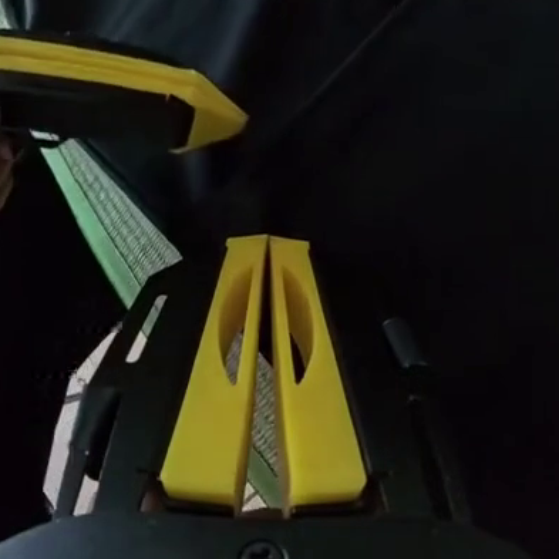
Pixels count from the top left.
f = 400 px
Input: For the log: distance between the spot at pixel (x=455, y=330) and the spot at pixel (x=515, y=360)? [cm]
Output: Just about 3.3 centimeters.
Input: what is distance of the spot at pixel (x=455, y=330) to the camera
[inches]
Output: Depth: 7.2 inches.
